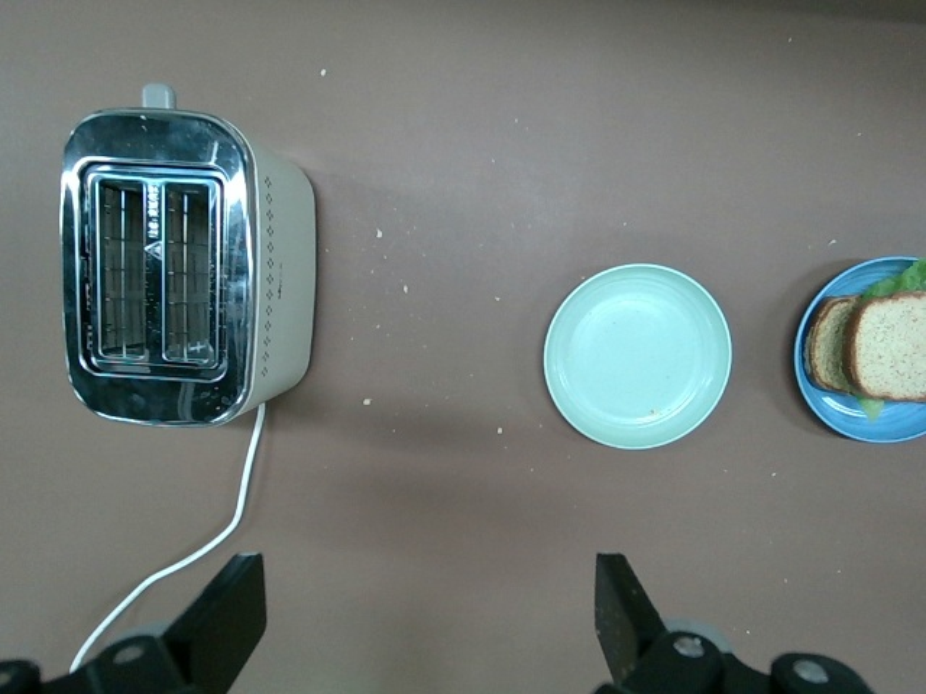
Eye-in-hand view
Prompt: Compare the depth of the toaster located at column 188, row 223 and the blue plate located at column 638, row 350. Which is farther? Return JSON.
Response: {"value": "blue plate"}

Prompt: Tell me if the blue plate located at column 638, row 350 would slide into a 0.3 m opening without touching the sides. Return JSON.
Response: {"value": true}

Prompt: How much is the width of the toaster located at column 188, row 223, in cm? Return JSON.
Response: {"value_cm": 21.3}

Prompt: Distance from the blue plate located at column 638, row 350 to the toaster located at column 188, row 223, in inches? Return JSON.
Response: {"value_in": 17.8}

